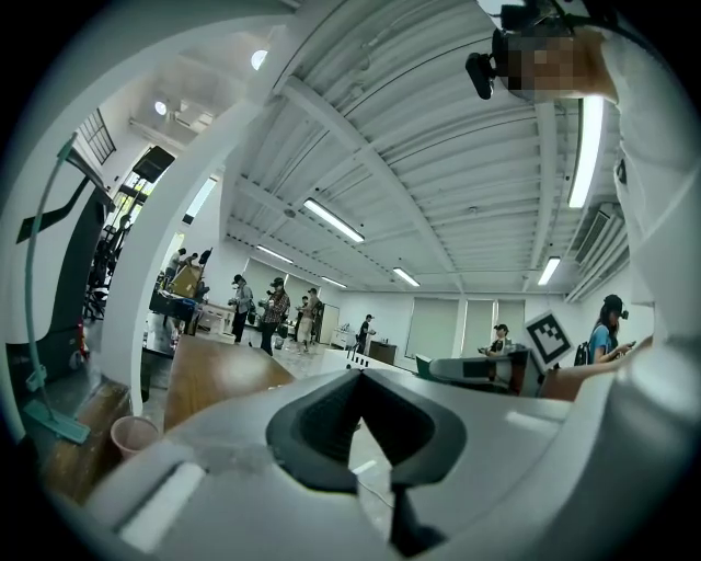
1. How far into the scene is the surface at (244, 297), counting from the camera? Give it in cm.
That's 300.1cm.
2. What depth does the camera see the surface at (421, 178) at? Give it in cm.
About 174.8cm.
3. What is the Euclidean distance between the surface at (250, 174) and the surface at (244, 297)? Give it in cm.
Straight line: 230.1cm.
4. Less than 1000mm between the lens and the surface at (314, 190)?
No.
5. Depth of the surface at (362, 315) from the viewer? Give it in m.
It's roughly 5.279m from the lens.
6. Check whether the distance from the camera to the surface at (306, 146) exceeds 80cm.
Yes.
